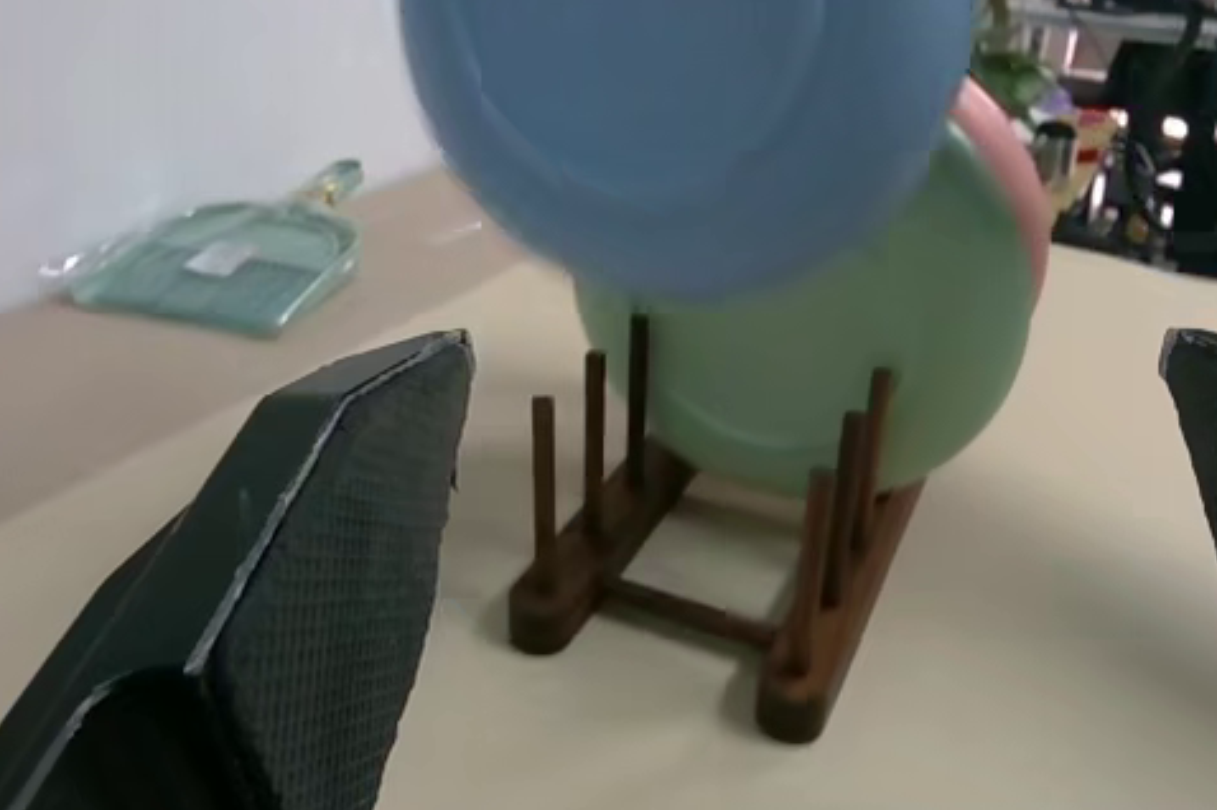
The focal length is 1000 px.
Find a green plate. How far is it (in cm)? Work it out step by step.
Pixel: (757, 375)
Edges: (651, 421), (1029, 265)
Apparent span = √((1029 − 651)² + (421 − 265)²) = 409 px
Real span ≈ 17.2 cm
Depth = focal length × real span ÷ apparent span = 1000 × 17.2 ÷ 409 = 42.1 cm
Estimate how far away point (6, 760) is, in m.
0.053
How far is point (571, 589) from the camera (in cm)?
36.3
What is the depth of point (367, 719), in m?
0.074
